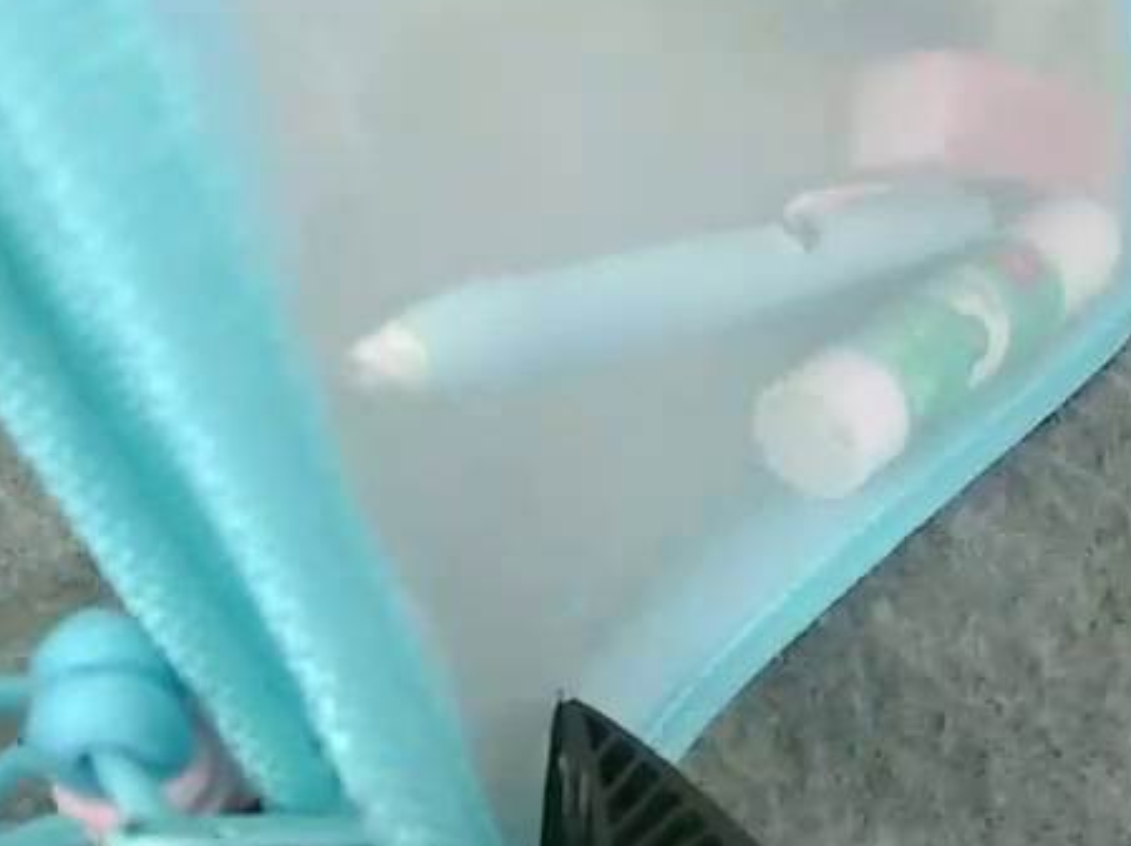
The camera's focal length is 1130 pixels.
The z-distance from the camera to the light blue pen is 175 mm.
In reality, the light blue pen is 15 mm wide.
The length of the light blue pen is about 109 mm.
